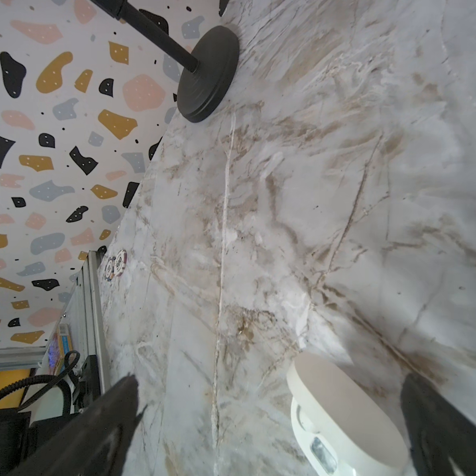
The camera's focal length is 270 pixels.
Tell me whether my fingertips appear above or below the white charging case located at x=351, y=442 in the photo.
above
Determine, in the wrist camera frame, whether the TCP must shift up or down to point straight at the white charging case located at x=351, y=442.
down
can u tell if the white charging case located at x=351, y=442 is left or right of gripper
right
